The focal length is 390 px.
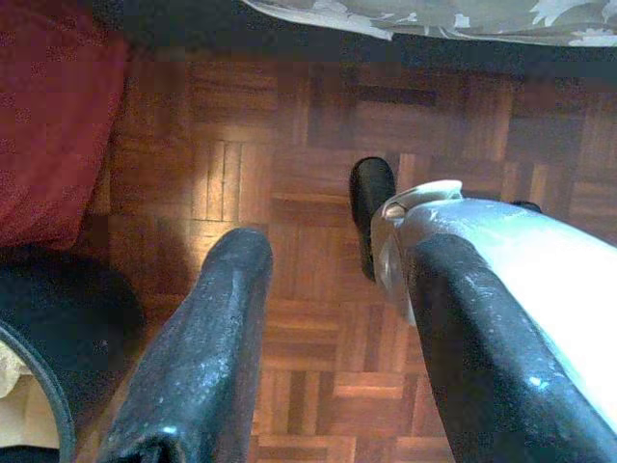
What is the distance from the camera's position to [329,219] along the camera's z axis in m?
0.631

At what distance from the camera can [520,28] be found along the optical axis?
34.6 centimetres

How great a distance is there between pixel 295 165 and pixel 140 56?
28.5 cm

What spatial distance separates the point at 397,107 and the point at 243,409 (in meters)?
0.604

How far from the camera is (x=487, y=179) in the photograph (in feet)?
2.073

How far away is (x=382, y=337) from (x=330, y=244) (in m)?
0.191

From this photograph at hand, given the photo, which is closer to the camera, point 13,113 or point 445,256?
point 445,256

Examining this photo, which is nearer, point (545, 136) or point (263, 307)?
point (263, 307)

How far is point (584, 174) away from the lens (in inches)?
25.02

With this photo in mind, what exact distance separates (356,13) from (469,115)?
1.158 feet

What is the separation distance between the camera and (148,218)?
0.619m

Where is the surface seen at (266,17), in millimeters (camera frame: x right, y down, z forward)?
(-45, -208, 371)

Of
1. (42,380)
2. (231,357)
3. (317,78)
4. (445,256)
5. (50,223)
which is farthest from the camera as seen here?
(317,78)

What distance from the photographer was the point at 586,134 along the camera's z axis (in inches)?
24.57

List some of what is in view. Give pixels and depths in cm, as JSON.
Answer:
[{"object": "parquet floor", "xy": [289, 145], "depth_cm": 60.8}]

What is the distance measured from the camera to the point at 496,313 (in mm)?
65

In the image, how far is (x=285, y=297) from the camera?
2.128ft

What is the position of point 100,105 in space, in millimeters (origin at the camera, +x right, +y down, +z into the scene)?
(-277, -164, 497)
